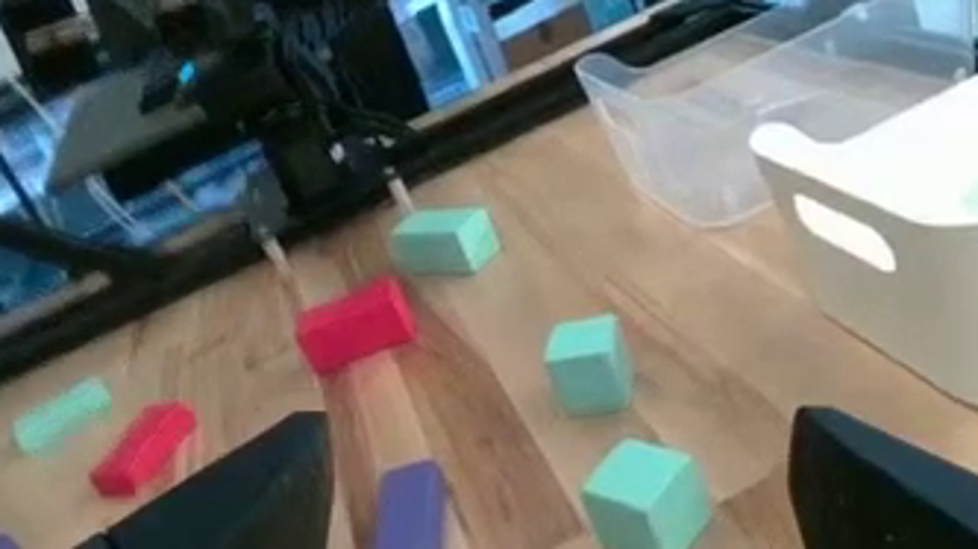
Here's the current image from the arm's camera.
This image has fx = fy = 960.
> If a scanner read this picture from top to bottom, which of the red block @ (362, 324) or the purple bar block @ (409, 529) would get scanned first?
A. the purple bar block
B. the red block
B
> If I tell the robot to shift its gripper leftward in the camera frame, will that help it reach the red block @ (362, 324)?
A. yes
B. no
A
